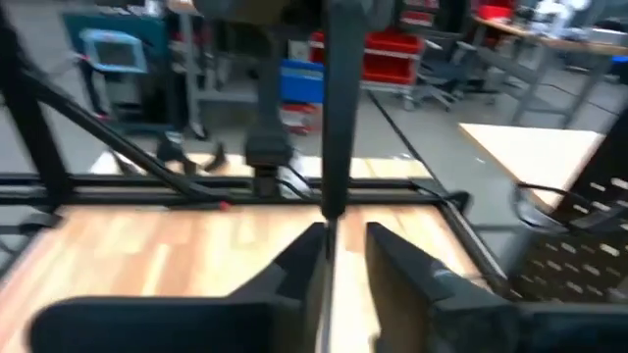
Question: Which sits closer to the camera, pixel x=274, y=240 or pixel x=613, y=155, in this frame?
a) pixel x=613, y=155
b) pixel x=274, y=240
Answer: a) pixel x=613, y=155

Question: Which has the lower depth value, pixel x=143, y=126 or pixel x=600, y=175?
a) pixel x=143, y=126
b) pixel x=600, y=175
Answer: b) pixel x=600, y=175

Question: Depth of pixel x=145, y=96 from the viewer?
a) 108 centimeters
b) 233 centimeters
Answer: b) 233 centimeters

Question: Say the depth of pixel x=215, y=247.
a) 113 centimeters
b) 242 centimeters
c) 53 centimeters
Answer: c) 53 centimeters

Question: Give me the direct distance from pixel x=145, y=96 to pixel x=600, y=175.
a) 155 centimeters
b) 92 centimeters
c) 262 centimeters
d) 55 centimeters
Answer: c) 262 centimeters

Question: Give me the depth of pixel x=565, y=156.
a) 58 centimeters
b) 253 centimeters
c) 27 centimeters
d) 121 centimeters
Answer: d) 121 centimeters

